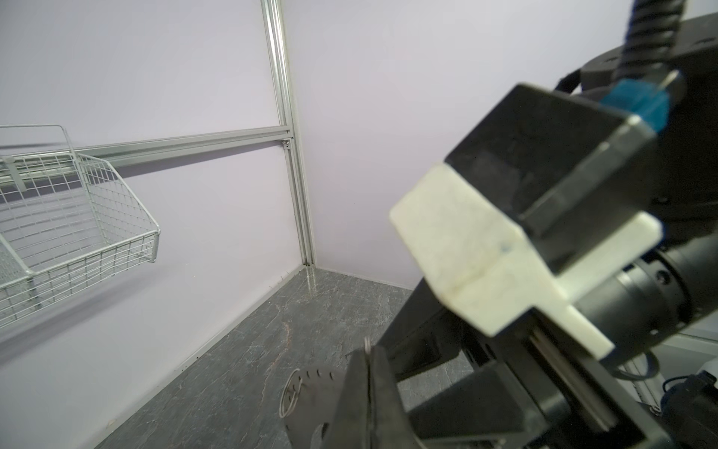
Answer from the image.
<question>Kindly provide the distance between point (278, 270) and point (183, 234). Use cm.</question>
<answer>Roughly 29.9 centimeters</answer>
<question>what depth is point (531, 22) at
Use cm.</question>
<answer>Roughly 44.8 centimeters</answer>
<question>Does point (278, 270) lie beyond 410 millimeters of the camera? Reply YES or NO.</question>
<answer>YES</answer>
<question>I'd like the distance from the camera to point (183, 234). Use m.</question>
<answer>Roughly 0.506 meters</answer>
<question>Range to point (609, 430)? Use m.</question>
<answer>Roughly 0.082 meters</answer>
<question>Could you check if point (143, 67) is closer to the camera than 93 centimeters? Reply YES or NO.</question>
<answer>YES</answer>
